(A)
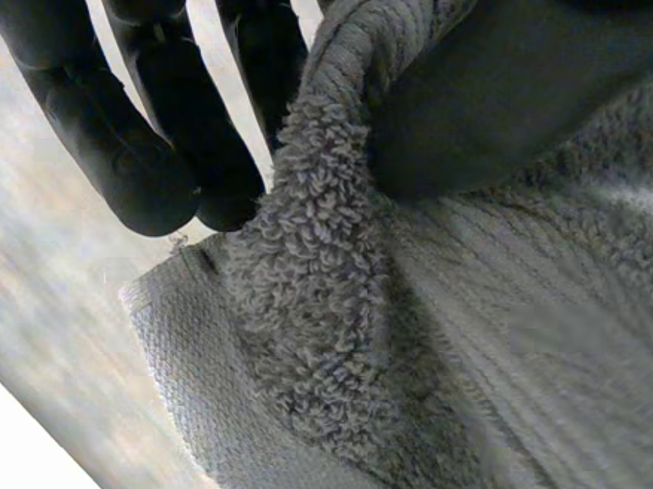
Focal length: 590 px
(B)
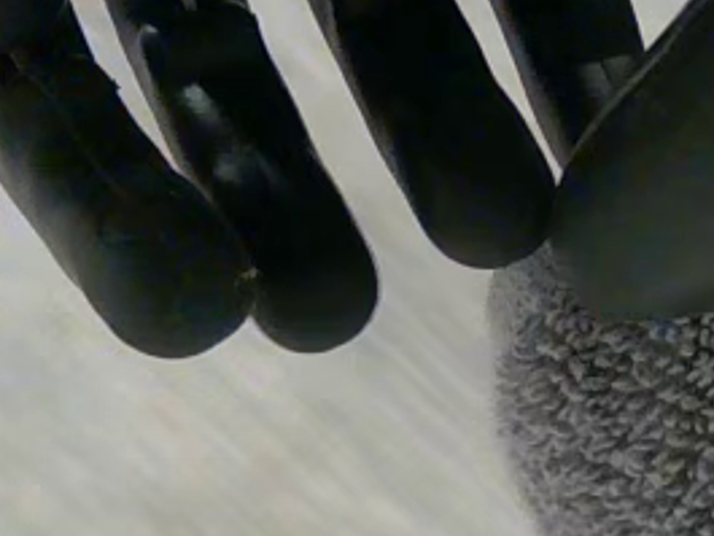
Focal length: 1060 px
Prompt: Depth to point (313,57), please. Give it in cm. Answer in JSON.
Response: {"estimate_cm": 70.5}

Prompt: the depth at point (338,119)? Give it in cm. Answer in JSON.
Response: {"estimate_cm": 69.4}

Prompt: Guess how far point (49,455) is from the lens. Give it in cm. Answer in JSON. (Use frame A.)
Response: {"estimate_cm": 62.9}

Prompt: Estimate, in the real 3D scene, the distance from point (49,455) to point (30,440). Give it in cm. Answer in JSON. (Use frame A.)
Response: {"estimate_cm": 2.7}

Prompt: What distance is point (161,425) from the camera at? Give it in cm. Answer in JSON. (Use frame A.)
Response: {"estimate_cm": 67.9}

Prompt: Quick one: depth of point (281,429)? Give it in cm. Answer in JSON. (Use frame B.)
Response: {"estimate_cm": 64.0}

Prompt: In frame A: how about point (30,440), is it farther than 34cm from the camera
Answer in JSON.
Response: {"estimate": true}

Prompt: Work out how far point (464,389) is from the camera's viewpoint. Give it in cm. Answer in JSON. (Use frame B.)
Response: {"estimate_cm": 65.8}

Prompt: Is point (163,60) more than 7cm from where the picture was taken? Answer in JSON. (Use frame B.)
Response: {"estimate": true}

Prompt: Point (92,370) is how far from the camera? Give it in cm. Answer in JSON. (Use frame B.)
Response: {"estimate_cm": 63.8}

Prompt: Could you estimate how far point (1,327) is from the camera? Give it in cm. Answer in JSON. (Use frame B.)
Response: {"estimate_cm": 63.9}

